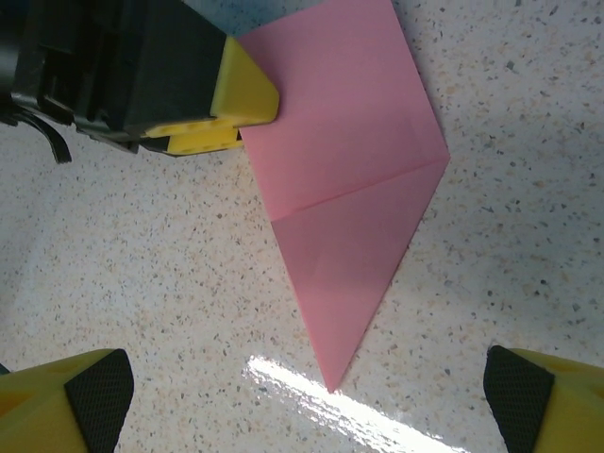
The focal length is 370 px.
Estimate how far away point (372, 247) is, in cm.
18.9
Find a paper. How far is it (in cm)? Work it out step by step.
Location: (349, 164)
Edges: (268, 216), (448, 156)
Span in the image = √((448 - 268)² + (216 - 156)²) = 190 px
Real span ≈ 9.8 cm
Distance = focal length × real span / span in the image = 370 × 9.8 / 190 = 19.1 cm
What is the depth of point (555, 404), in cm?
6.9
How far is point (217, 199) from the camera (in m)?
0.248
